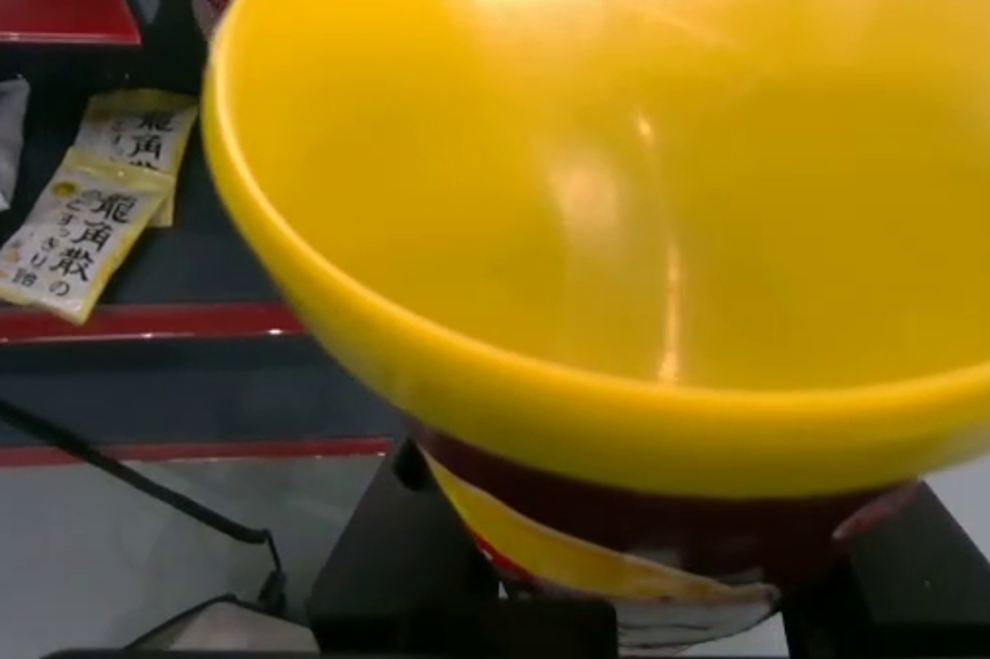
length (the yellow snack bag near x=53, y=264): 0.183m
